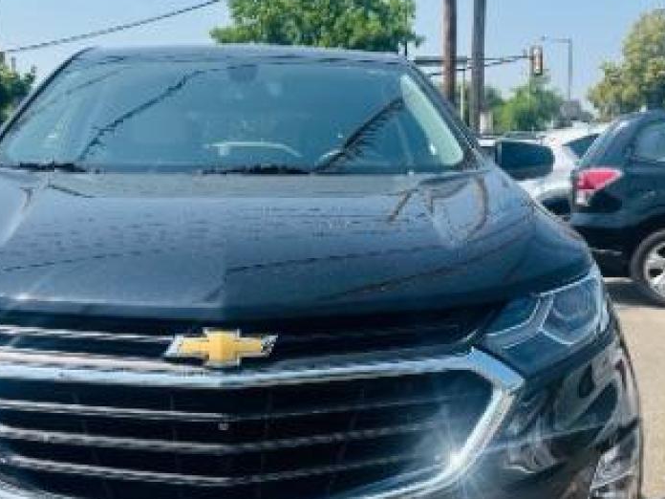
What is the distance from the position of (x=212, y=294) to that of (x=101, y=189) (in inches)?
34.0

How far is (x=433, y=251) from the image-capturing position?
7.86ft

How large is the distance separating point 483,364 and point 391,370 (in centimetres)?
19

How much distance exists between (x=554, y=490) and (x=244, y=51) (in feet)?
8.06

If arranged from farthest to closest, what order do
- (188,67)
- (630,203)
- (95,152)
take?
1. (630,203)
2. (188,67)
3. (95,152)

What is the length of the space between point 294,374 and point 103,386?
356mm

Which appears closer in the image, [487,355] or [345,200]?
[487,355]

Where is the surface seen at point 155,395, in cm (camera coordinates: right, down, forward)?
(-33, 27, 210)

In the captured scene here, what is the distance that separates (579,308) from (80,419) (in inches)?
42.2

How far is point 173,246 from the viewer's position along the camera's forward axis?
7.69ft

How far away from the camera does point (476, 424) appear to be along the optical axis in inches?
85.2

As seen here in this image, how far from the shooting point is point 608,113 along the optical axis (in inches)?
3124

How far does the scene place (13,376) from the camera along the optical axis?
2.10 m

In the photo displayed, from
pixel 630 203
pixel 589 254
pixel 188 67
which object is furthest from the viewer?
pixel 630 203

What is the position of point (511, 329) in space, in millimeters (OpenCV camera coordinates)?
(359, 160, 2264)

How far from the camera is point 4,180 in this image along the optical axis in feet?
10.1

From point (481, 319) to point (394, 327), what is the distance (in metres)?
0.19

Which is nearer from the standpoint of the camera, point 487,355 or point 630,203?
point 487,355

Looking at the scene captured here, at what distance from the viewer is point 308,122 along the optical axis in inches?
143

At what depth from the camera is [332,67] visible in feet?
13.3

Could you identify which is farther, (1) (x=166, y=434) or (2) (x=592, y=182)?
(2) (x=592, y=182)

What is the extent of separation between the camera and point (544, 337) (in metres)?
2.30

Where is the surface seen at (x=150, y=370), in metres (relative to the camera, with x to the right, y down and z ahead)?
(-0.34, 0.22, 2.09)
